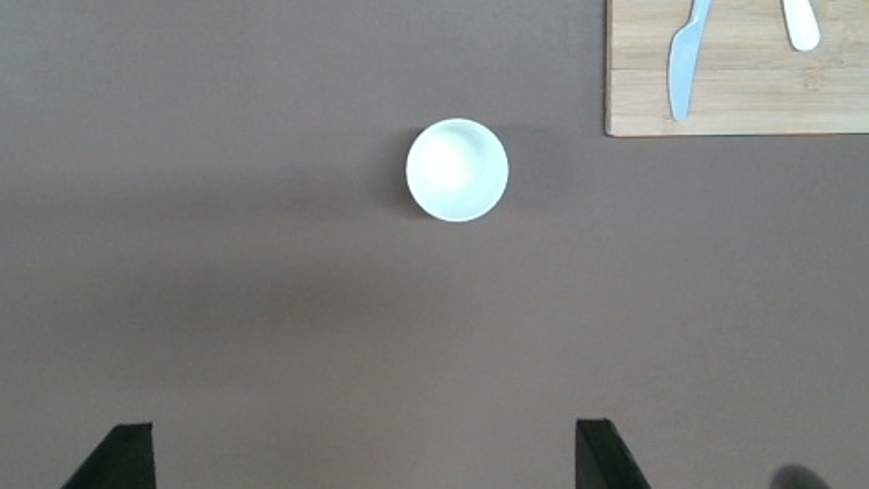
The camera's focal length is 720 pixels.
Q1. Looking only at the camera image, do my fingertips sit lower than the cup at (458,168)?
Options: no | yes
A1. yes

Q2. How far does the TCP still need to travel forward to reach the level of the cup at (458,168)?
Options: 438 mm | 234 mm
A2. 438 mm

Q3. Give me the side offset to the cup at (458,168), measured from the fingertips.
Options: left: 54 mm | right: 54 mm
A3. right: 54 mm

